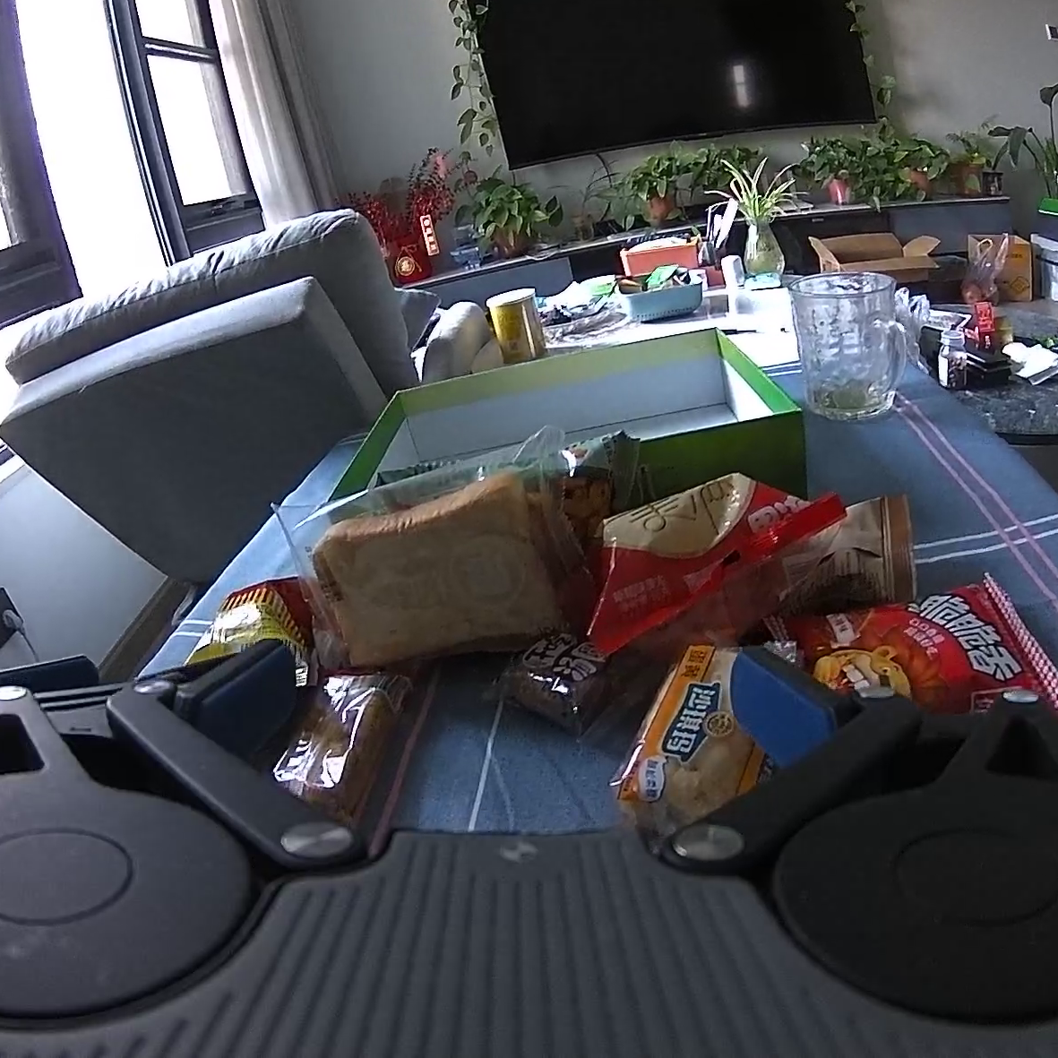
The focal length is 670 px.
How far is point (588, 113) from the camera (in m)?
2.313
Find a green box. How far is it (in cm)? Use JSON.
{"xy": [702, 376], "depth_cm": 52.1}
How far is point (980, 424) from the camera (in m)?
0.394
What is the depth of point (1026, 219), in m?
2.106
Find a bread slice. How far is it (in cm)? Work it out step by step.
Location: (443, 574)
Endpoints: (413, 508), (456, 649)
Size in the image = √((456 - 413)² + (649 - 508)²) = 147 px
Physical size ≈ 6.8 cm
Distance from the camera = focal length · physical size / size in the image = 670 · 6.8 / 147 = 31.0 cm
